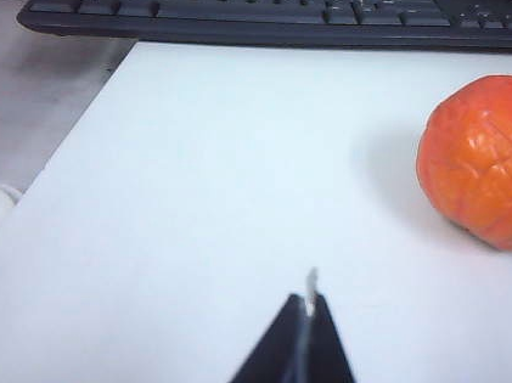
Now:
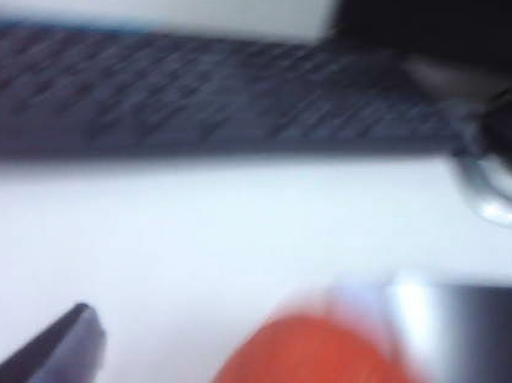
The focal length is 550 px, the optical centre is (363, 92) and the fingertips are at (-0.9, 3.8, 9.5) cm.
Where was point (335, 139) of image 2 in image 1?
[507, 28]
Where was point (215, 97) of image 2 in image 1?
[408, 0]
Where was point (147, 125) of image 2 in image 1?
[363, 13]
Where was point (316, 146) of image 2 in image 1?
[491, 34]
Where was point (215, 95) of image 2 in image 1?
out of view
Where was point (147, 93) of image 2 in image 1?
out of view
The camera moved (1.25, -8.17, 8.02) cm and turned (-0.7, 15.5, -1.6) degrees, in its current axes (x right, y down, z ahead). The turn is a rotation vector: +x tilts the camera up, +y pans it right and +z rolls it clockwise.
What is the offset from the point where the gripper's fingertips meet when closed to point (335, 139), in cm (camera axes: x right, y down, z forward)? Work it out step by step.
Match in image 1: (507, 28)
Lens distortion: small
With the camera's turn undone = (507, 28) rotated by (0.7, -15.5, 1.6) degrees = (357, 25)
Disparity in y = 25 - 139 = -114 px
Pixels from centre = 25 - 92 = -67 px
Depth = (focal length · move down - pixels from centre · move ahead) / disparity = (550 · (-8.17) - (-67) · 8.02) / (-114) = (-4493.5 - (-537.34)) / (-114) = -3956.16 / (-114) = 34.7 cm
Right of the camera = (x - centre x) · depth / focal length = (335 - 363) · 34.7 / 550 = -1.8 cm
Down from the camera = (y - centre y) · depth / focal length = (139 - 92) · 34.7 / 550 = 3.0 cm
Offset = (right, down, depth) - fingertips = (-1.8, 3.0, 34.7) - (-0.9, 3.8, 9.5) = (-0.9, -0.8, 25.2) cm
Between the fingers? no
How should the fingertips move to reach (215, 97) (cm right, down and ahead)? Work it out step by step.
Match in image 1: (408, 0)
Lens distortion: small
With the camera's turn undone = (408, 0) rotated by (0.7, -15.5, 1.6) degrees = (261, -9)
Disparity in y = -9 - 97 = -106 px
Pixels from centre = -9 - 92 = -101 px
Depth = (focal length · move down - pixels from centre · move ahead) / disparity = (550 · (-8.17) - (-101) · 8.02) / (-106) = (-4493.5 - (-810.02)) / (-106) = -3683.48 / (-106) = 34.7 cm
Right of the camera = (x - centre x) · depth / focal length = (215 - 363) · 34.7 / 550 = -9.3 cm
Down from the camera = (y - centre y) · depth / focal length = (97 - 92) · 34.7 / 550 = 0.3 cm
Offset = (right, down, depth) - fingertips = (-9.3, 0.3, 34.7) - (-0.9, 3.8, 9.5) = (-8.4, -3.5, 25.2) cm
Between the fingers? no
